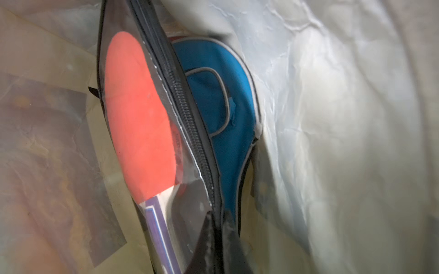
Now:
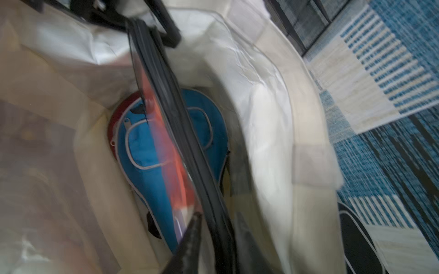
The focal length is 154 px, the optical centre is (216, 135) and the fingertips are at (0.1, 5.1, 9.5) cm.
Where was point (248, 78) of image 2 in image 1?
[284, 20]
